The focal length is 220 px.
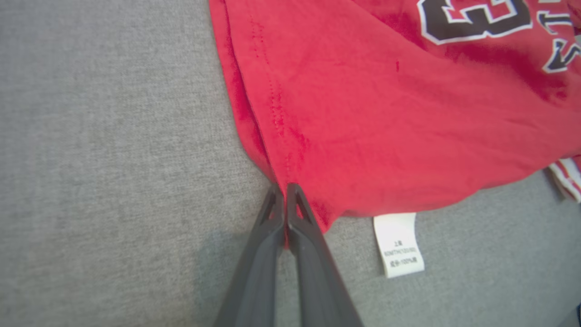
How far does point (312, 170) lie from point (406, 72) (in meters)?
0.096

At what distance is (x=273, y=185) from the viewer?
10.4 centimetres

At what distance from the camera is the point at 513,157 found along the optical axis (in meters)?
0.138

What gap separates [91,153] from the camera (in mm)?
90

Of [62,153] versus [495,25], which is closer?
[62,153]

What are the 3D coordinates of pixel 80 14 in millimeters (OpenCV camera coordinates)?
(-108, -83, 107)

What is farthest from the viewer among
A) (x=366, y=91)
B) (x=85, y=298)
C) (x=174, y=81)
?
(x=366, y=91)

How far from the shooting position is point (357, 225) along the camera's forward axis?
11.7 cm

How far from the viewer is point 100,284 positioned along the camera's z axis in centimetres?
8.1

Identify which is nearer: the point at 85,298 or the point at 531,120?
the point at 85,298

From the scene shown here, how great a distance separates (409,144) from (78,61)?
176mm

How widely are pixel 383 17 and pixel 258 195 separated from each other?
0.151 meters

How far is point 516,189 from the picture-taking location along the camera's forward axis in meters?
0.164

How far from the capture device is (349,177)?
0.380 feet

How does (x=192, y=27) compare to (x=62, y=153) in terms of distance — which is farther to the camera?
(x=192, y=27)

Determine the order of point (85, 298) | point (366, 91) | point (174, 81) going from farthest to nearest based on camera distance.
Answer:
1. point (366, 91)
2. point (174, 81)
3. point (85, 298)

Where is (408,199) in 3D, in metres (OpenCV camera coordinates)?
(0.064, 0.013, 0.121)

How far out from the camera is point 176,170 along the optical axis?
0.321 feet

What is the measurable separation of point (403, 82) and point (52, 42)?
0.632ft

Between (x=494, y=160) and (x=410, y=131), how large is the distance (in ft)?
0.195

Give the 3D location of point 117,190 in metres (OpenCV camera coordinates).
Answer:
(-0.071, 0.007, 0.090)

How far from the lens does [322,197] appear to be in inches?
4.28

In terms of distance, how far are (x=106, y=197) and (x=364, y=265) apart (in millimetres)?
121
